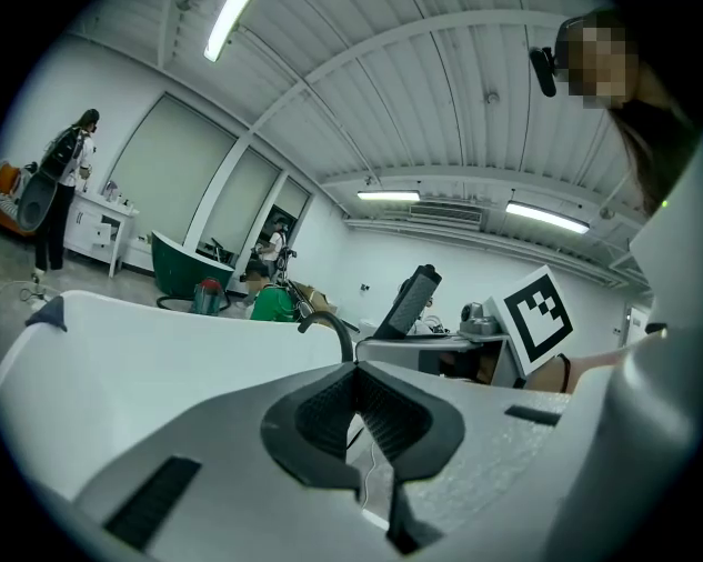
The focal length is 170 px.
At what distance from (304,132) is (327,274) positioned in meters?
3.150

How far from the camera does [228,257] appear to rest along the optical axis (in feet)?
8.910

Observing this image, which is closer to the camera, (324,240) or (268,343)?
(268,343)

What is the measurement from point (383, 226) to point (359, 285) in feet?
5.052

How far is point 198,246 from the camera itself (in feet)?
7.277

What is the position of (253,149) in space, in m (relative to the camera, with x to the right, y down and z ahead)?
(-1.740, -2.341, 2.275)

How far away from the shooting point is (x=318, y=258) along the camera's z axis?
13.140ft

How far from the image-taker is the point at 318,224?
3770 mm

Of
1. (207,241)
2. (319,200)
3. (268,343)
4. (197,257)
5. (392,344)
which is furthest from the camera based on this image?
(319,200)

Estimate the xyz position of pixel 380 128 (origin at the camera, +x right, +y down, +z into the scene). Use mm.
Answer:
(369, -1975, 1702)

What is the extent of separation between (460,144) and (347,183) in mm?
2025

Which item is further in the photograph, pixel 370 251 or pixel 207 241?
pixel 370 251

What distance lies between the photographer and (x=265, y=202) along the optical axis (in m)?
2.843

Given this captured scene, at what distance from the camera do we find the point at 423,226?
3089 mm

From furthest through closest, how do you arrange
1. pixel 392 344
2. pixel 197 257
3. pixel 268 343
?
pixel 197 257 > pixel 268 343 > pixel 392 344

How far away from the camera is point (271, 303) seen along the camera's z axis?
137.4 centimetres

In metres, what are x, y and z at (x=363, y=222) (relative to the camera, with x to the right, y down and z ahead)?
(0.298, -1.433, 3.976)

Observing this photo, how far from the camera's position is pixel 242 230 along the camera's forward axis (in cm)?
276.3

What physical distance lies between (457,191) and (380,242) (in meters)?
2.122

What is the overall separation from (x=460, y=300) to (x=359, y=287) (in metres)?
2.263

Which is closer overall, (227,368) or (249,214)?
(227,368)

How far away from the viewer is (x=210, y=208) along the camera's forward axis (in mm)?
2070

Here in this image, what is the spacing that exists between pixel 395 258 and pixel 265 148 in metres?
3.481
